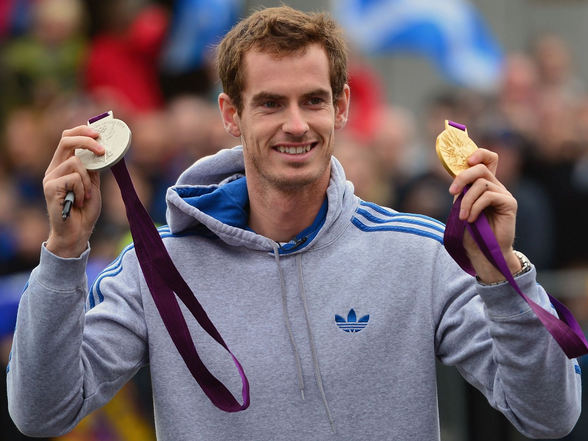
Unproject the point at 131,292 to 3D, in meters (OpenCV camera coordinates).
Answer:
(-0.59, 0.26, 7.05)

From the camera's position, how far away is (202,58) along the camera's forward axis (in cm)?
2095

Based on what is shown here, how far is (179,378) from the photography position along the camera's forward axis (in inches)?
270

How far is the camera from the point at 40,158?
1656cm

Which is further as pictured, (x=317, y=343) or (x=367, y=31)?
(x=367, y=31)

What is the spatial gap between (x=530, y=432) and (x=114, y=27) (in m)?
14.1

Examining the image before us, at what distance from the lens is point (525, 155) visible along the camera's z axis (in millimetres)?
17904

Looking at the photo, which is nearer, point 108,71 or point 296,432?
point 296,432

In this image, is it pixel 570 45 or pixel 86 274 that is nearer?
pixel 86 274

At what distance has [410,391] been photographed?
22.1 ft

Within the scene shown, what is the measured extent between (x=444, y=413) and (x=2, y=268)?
143 inches

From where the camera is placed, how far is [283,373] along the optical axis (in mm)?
6731

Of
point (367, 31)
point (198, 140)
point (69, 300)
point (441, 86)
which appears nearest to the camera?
point (69, 300)

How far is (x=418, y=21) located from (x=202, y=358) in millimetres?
15809

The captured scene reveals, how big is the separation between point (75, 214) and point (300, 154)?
951 millimetres

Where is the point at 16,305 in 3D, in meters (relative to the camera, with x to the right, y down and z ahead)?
(-2.02, 0.62, 14.10)

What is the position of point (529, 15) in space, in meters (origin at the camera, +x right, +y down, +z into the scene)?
(3.34, -2.92, 27.50)

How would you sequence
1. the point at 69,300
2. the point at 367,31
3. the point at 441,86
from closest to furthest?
1. the point at 69,300
2. the point at 367,31
3. the point at 441,86

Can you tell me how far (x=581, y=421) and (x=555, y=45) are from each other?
28.7 feet

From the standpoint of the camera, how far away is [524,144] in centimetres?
1740

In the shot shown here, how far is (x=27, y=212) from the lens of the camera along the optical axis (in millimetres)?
15416

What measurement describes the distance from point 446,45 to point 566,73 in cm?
175

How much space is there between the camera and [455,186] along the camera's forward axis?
6035 mm
